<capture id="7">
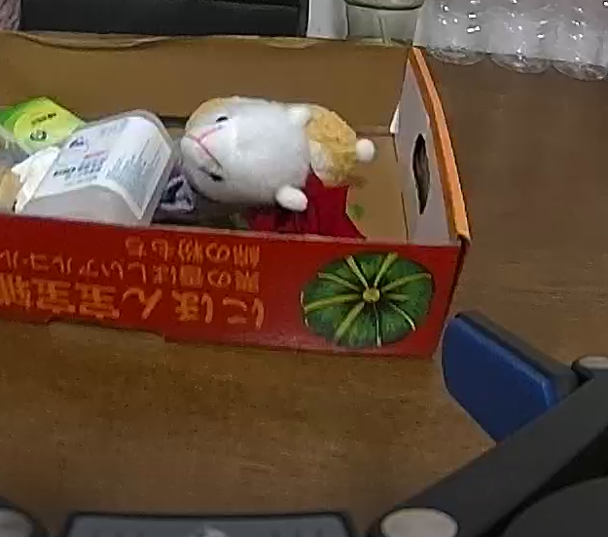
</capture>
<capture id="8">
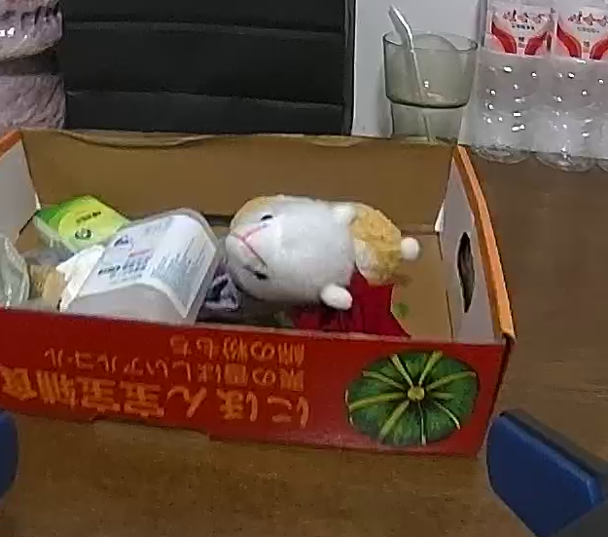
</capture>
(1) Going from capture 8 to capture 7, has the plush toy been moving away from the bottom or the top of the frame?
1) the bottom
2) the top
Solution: 1
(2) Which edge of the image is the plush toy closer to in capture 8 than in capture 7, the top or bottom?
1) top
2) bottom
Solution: 2
